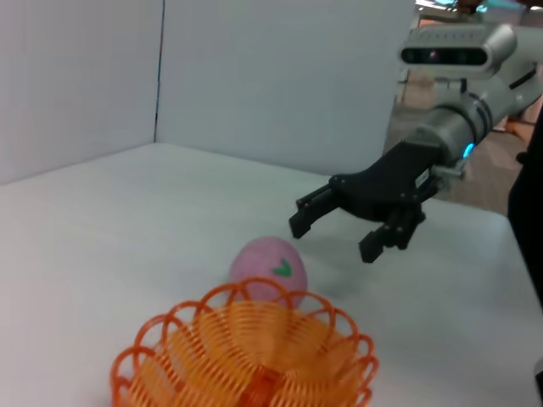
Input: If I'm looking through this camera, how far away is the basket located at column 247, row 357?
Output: 32.4 cm.
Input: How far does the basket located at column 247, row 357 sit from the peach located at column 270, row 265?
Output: 7.5 cm.
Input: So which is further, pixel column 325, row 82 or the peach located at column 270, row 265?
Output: Pixel column 325, row 82.
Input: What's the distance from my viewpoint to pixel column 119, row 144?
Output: 80.6 cm.
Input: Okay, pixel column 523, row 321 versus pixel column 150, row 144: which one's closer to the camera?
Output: Pixel column 523, row 321.
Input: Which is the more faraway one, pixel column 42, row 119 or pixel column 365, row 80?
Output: Pixel column 365, row 80.
